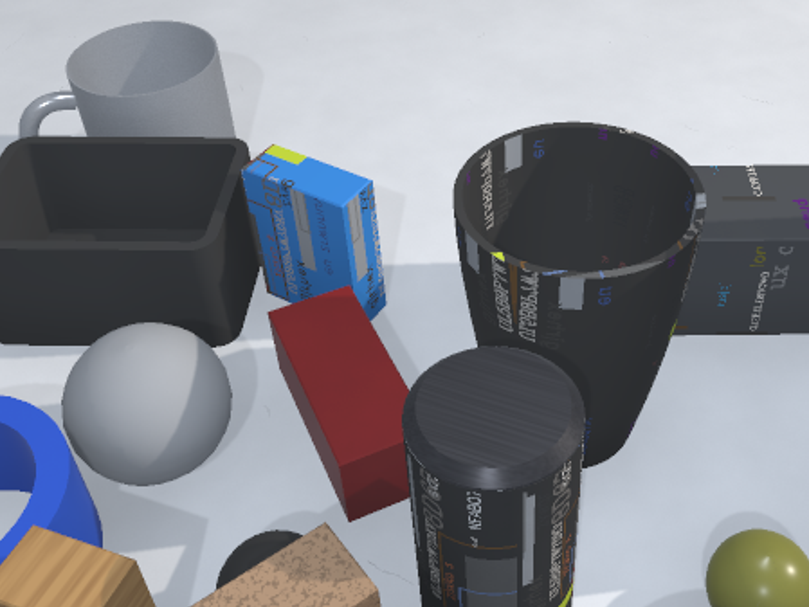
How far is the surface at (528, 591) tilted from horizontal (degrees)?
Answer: 90°.
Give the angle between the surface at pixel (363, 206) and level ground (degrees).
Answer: 90°.
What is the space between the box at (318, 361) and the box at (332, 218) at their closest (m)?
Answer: 0.005 metres.
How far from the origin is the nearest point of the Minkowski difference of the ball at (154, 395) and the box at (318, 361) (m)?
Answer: 0.026 metres.
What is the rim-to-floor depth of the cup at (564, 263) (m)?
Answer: 0.122 metres.
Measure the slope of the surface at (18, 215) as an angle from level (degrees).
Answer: 90°.
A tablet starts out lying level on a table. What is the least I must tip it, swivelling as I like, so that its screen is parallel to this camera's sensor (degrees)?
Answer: 46°.
